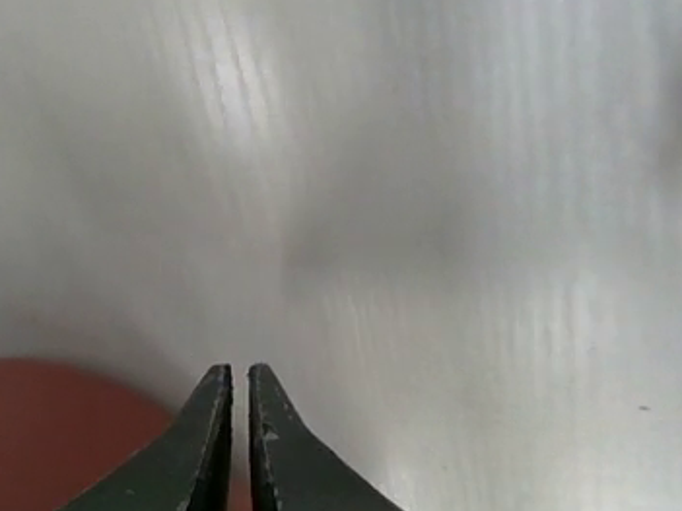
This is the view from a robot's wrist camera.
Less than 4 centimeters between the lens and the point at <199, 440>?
No.
